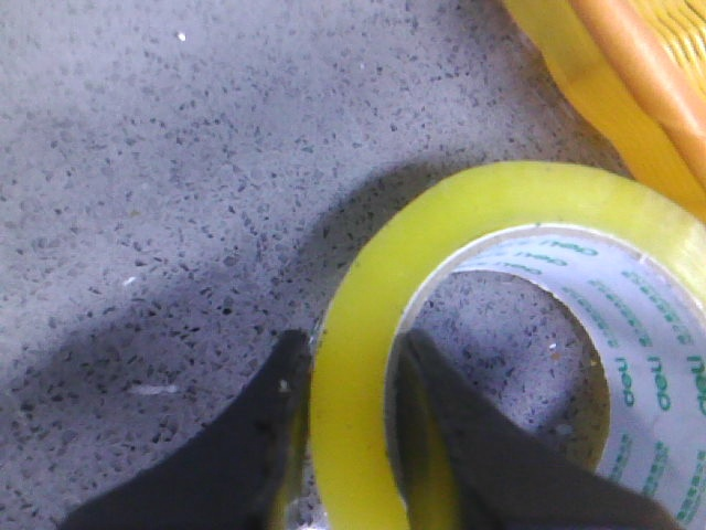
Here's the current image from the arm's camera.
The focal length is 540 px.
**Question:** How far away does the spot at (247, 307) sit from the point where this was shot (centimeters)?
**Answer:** It's about 15.0 centimeters away.

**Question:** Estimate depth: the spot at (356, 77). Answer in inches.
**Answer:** Maybe 6.8 inches.

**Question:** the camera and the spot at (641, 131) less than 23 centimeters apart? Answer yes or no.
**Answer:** Yes.

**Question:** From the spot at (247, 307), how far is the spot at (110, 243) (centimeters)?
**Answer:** Close to 4.0 centimeters.

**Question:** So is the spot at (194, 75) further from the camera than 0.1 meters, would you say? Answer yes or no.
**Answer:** Yes.

